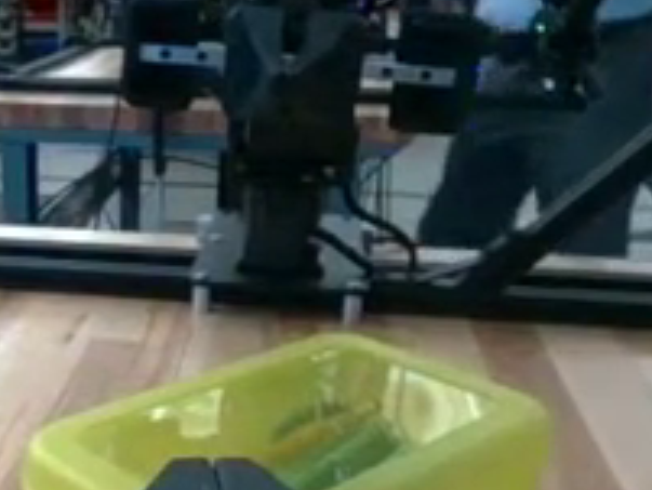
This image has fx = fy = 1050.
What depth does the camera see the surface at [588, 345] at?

672 mm or so.

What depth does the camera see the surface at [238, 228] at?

811 mm or so.

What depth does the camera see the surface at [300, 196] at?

749 mm or so.

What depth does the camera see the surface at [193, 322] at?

669 mm or so.

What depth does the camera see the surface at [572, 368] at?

636 mm or so.

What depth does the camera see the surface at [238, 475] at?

100 mm or so.

